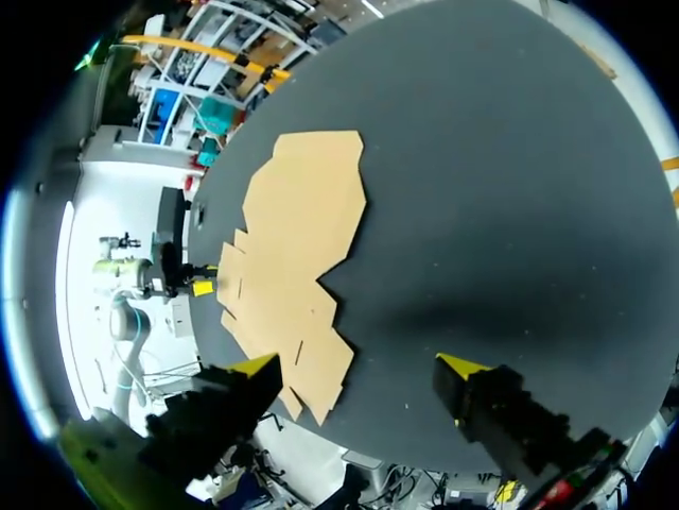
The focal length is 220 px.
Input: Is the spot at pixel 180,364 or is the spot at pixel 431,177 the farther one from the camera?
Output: The spot at pixel 180,364
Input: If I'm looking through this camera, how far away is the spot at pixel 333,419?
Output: 252 mm
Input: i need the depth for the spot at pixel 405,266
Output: 196 mm
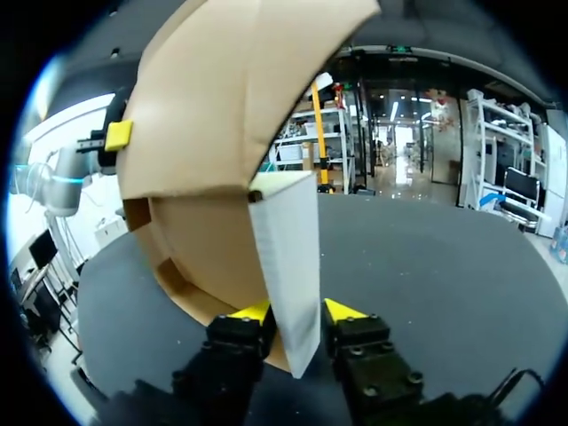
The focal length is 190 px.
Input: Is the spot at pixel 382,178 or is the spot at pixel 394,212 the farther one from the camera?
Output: The spot at pixel 382,178
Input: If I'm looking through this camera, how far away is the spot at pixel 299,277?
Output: 73 mm
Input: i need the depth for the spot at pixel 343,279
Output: 211 mm
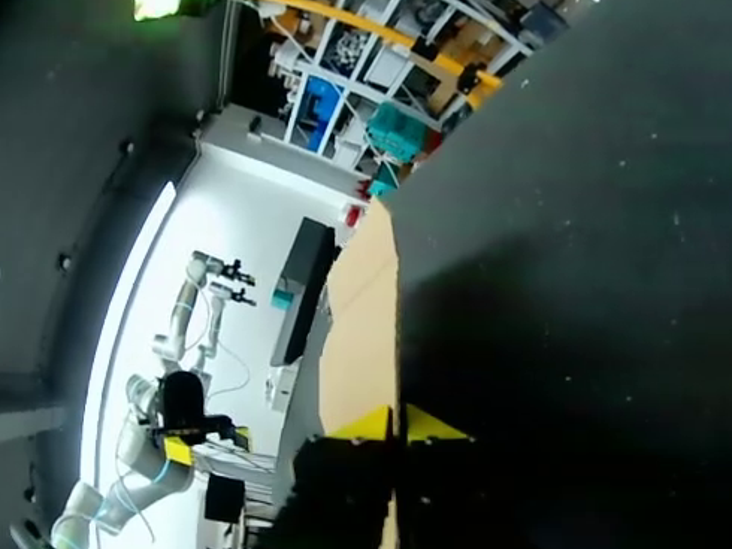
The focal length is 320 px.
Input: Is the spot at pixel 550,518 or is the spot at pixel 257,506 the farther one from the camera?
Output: The spot at pixel 257,506
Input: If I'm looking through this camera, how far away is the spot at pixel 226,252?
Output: 3154 mm
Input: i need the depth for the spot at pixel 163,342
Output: 1142 mm
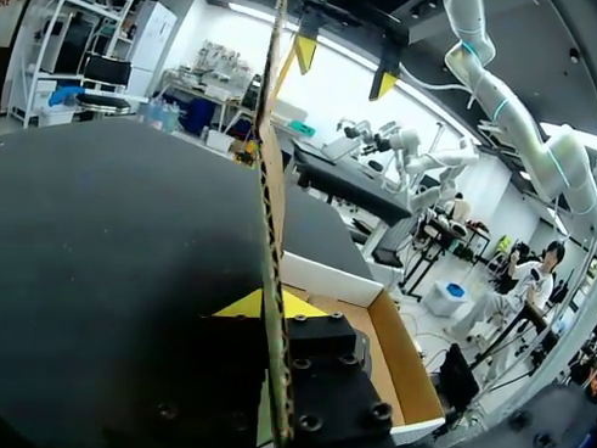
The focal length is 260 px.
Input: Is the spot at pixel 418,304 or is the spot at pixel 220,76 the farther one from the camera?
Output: The spot at pixel 220,76
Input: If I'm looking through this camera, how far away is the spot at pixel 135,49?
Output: 2507 mm
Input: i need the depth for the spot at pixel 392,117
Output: 4584 mm
